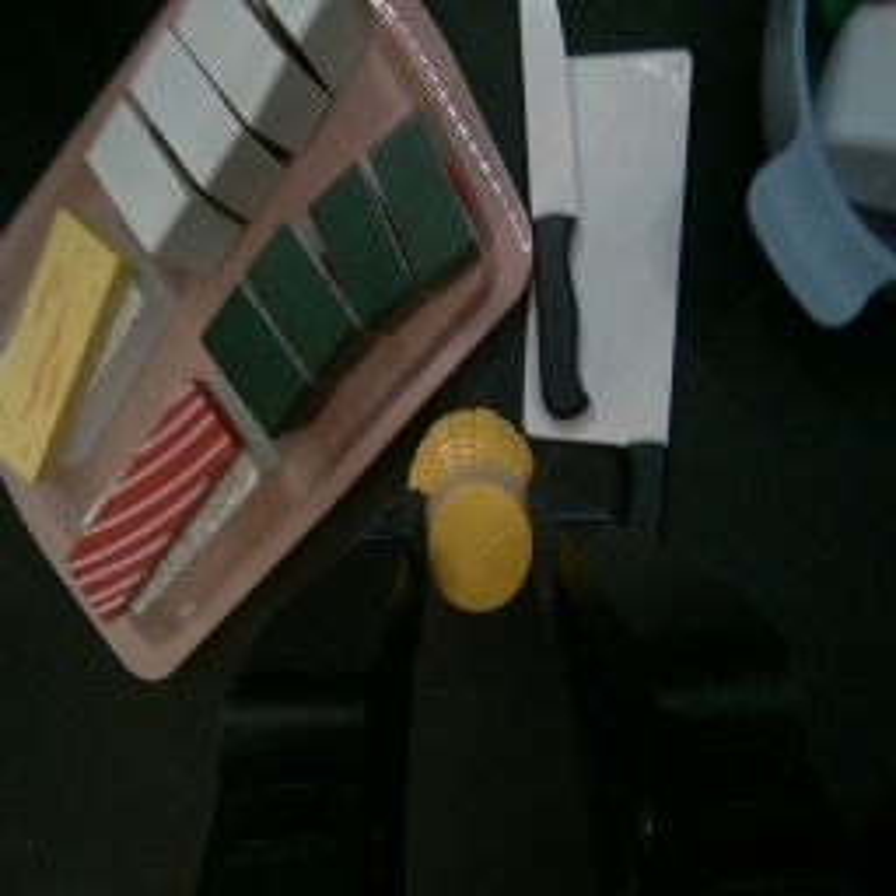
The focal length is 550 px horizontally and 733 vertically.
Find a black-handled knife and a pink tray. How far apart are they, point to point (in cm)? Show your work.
Black-handled knife: at (551, 180), depth ~ 20.8 cm
Pink tray: at (407, 64), depth ~ 20.9 cm
Offset in the image plane ~ 6.4 cm
Depth offset = 20.9 - 20.8 = 0.1 cm
Total distance = sqrt(offset in the image plane**2 + depth offset**2) = sqrt(6.4**2 + 0.1**2) = 6.4 cm
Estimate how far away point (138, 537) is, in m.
0.208
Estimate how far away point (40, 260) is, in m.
0.209
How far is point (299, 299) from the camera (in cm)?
18.9
